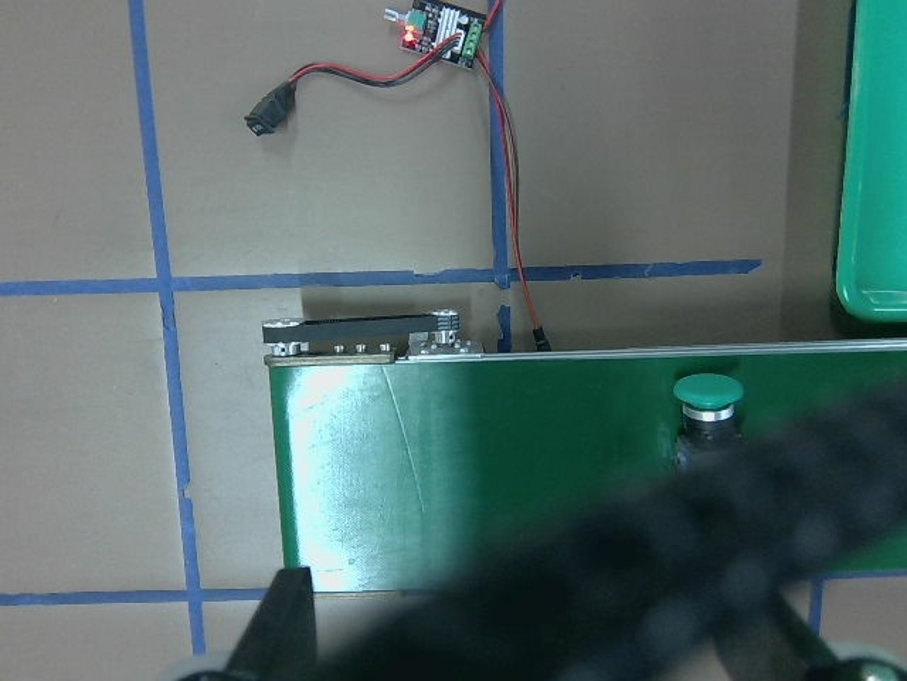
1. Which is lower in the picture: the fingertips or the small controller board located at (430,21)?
the fingertips
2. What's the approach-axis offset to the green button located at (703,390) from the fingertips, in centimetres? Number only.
23.4
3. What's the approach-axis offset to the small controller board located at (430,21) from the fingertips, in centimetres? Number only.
30.4
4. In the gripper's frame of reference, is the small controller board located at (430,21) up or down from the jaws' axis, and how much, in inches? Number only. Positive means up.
9.4
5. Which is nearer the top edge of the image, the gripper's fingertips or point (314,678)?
the gripper's fingertips
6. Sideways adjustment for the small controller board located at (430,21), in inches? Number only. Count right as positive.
-1.3
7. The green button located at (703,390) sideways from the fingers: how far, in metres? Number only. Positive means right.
0.132
